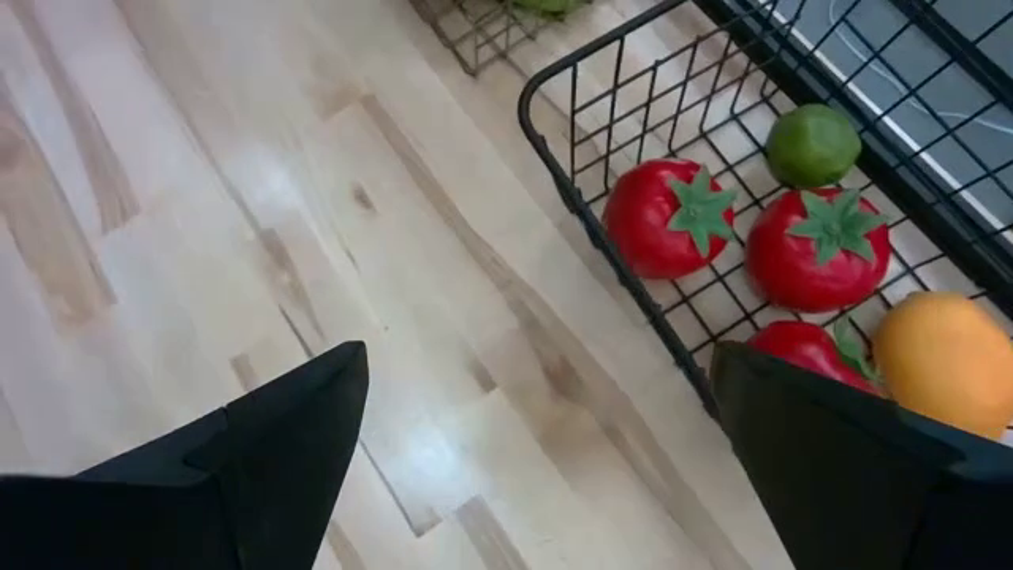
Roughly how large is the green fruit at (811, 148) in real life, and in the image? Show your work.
Physical size: about 5.1 cm
Endpoints: (780, 117), (841, 178)
Size in pixels = sqrt((841 - 780)^2 + (178 - 117)^2) = 86 px
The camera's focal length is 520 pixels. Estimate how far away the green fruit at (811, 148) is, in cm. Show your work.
Depth = focal length * physical size / size in pixels = 520 * 5.1 / 86 = 30.8 cm
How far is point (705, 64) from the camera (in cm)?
35.6
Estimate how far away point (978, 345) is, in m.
0.25
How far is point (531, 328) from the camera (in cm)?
31.9
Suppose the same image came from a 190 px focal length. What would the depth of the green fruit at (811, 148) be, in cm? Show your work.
Depth = focal length * physical size / size in pixels = 190 * 5.1 / 86 = 11.3 cm
